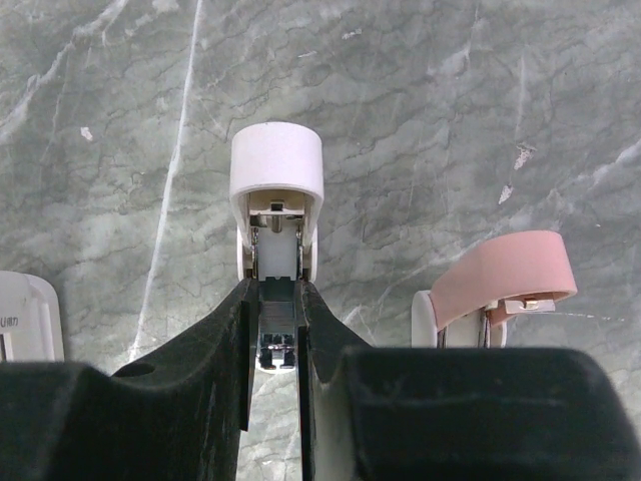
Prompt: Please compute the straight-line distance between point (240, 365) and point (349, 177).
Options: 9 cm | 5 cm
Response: 9 cm

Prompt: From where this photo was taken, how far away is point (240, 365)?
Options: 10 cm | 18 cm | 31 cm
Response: 10 cm

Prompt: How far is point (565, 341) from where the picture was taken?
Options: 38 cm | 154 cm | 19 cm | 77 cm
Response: 19 cm

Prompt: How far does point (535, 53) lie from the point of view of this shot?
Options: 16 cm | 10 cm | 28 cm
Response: 16 cm

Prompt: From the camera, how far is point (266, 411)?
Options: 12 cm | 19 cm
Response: 19 cm

